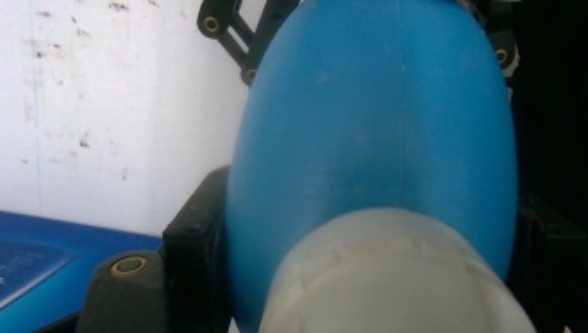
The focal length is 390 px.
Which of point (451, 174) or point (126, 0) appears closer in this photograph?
point (451, 174)

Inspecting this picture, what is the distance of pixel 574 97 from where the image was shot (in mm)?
358

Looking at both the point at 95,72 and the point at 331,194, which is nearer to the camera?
the point at 331,194

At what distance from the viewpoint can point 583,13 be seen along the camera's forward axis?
1.112 ft

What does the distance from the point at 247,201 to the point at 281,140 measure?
14mm

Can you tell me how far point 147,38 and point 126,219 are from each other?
0.521ft

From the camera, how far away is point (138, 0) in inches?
11.73

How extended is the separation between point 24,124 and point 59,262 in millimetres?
124

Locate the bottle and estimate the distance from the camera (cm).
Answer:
(376, 129), 6.9 cm

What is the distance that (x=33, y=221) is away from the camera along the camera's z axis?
1.160 ft

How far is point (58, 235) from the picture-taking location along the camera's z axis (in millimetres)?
335

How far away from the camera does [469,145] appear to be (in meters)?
0.07

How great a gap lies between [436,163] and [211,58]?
266mm

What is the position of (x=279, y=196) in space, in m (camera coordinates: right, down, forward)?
(-0.003, 0.006, 0.073)

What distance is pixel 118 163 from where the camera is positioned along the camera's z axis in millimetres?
341

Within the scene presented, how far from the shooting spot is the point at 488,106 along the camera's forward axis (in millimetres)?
74

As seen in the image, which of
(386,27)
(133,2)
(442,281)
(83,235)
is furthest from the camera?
(83,235)

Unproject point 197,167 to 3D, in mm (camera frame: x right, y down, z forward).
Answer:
(-81, 1, 334)
